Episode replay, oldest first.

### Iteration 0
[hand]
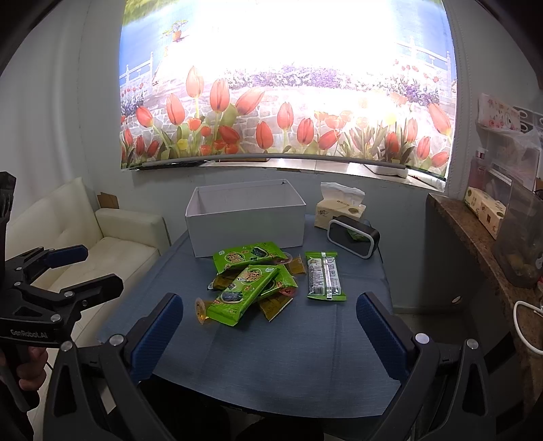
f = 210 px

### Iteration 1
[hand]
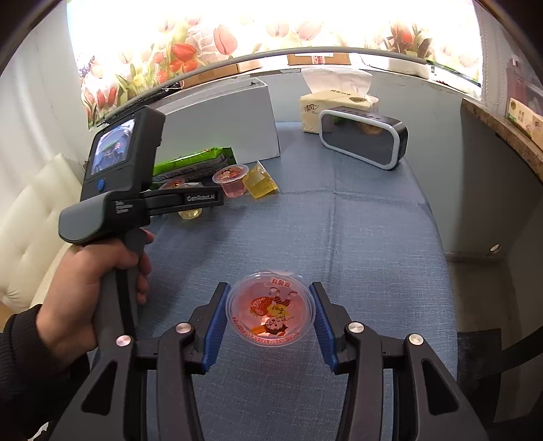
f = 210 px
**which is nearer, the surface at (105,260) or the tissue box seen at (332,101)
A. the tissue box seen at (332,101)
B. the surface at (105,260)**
B. the surface at (105,260)

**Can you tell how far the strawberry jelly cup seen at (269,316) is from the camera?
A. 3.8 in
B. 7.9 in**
A. 3.8 in

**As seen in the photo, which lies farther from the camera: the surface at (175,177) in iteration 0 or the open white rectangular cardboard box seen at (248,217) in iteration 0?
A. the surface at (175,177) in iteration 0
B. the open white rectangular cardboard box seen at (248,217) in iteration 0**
A. the surface at (175,177) in iteration 0

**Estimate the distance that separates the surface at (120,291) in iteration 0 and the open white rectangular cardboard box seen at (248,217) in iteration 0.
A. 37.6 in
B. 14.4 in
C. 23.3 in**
B. 14.4 in

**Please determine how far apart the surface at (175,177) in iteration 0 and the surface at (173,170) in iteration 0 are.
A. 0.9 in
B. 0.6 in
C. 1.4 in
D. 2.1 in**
C. 1.4 in

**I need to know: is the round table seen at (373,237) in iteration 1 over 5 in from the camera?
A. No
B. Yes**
B. Yes

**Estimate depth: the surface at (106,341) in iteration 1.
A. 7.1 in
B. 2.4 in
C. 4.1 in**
C. 4.1 in

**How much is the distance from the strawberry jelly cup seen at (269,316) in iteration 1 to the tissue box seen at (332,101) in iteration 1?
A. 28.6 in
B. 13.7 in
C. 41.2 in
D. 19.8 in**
B. 13.7 in

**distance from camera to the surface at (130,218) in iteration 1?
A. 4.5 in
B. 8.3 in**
A. 4.5 in

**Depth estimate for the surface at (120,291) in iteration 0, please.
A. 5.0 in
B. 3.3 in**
A. 5.0 in

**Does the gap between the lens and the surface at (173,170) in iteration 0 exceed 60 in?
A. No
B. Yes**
A. No

